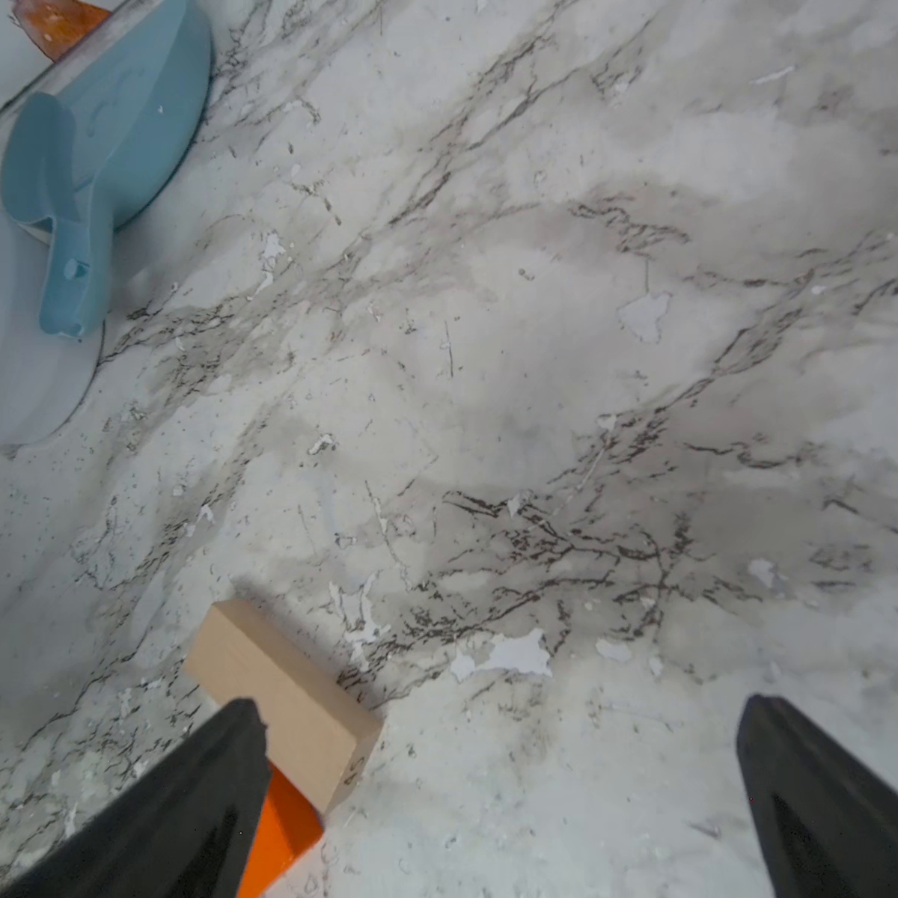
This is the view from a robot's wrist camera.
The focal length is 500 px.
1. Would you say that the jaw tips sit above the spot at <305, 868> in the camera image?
Yes.
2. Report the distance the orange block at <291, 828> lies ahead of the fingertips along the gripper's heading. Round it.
0.03 meters.
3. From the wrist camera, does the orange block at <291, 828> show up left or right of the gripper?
The orange block at <291, 828>? left.
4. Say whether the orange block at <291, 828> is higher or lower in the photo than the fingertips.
The orange block at <291, 828> is lower in the photo.
